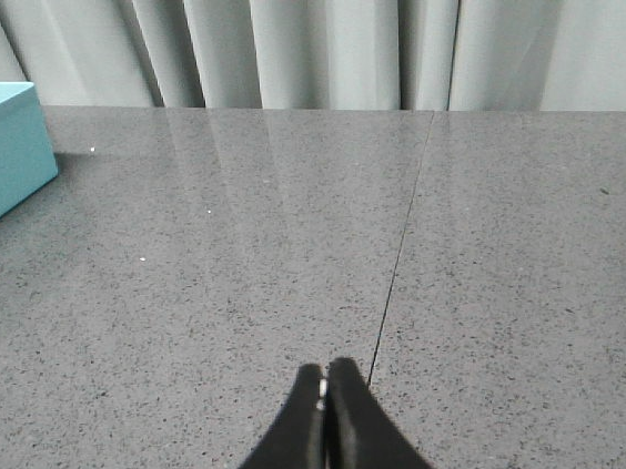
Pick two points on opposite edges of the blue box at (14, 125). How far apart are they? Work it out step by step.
Actual size ≈ 13.0 cm
Opposite edges: (14, 82), (14, 205)
Apparent size = 205 - 82 = 123 px
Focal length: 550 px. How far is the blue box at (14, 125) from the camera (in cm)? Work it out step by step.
Distance = focal length · actual size / apparent size = 550 · 13.0 / 123 = 58.1 cm
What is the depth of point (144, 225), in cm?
51.7
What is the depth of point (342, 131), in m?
0.655
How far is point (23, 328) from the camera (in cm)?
41.2
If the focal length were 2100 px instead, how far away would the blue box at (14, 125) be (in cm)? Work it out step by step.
Distance = focal length · actual size / apparent size = 2100 · 13.0 / 123 = 222.0 cm
